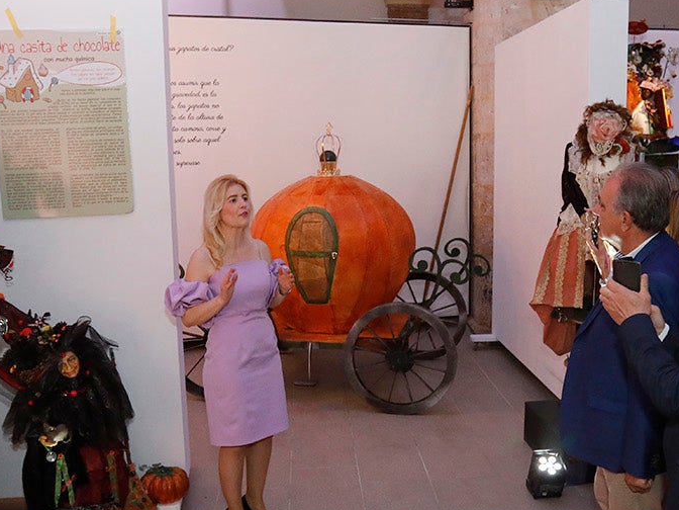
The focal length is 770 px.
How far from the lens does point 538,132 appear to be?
5880 mm

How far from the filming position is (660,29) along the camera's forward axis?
27.6ft

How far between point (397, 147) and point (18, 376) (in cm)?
557

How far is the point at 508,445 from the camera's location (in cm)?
497

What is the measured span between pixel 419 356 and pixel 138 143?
333 cm

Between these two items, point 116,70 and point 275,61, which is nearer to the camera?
point 116,70

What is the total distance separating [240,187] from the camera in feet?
11.8

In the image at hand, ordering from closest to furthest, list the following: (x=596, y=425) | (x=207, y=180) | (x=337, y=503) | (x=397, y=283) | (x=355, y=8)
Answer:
(x=596, y=425) < (x=337, y=503) < (x=397, y=283) < (x=207, y=180) < (x=355, y=8)

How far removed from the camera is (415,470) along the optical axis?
181 inches

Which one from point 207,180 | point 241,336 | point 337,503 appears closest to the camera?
point 241,336

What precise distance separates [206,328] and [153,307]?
1.32 ft

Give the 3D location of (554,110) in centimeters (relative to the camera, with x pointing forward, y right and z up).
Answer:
(545, 149, 99)

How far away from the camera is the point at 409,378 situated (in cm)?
648

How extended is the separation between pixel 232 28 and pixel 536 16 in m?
2.98

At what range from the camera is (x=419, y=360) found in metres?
6.75

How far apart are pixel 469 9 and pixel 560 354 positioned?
484 cm

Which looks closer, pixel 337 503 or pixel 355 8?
pixel 337 503

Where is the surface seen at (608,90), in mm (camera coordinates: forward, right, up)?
(4800, 1640, 995)

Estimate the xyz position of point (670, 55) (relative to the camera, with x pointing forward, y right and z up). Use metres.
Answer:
(8.32, 3.48, 2.09)

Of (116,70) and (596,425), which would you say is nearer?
(596,425)

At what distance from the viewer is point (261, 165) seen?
820 cm

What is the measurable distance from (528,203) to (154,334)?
11.0 ft

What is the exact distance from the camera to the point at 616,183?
2.78 meters
